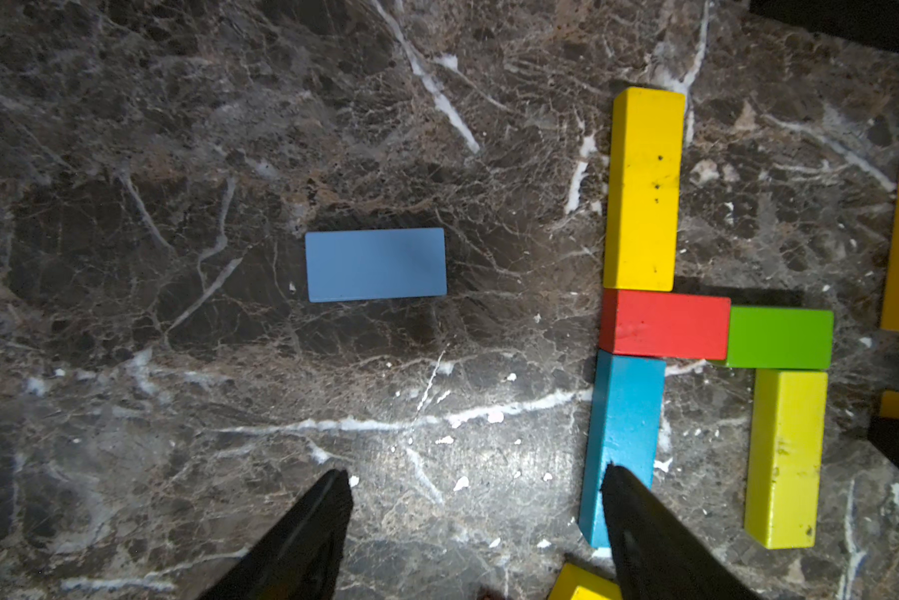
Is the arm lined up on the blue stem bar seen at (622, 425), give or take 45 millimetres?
No.

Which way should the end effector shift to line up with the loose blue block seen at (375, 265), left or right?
left

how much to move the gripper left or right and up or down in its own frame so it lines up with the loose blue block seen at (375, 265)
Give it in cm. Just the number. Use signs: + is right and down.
-4.3, -3.1

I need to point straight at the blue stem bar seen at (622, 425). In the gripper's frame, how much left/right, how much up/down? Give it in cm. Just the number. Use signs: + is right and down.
7.3, 4.0

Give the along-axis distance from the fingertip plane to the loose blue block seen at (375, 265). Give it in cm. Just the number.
7.6

